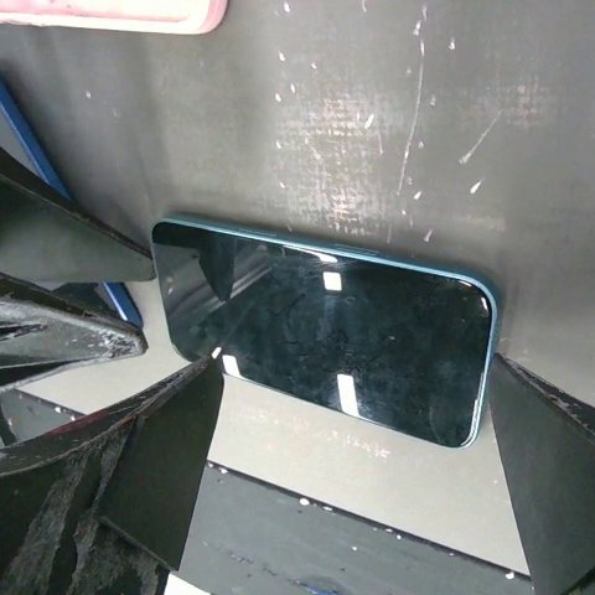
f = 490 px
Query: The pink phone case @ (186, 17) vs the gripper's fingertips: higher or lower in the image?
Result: Higher
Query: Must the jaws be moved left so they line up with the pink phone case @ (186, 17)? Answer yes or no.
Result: Yes
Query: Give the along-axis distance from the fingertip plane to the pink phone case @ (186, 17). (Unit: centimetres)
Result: 10.3 cm
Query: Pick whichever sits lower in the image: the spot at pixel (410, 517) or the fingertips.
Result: The spot at pixel (410, 517)
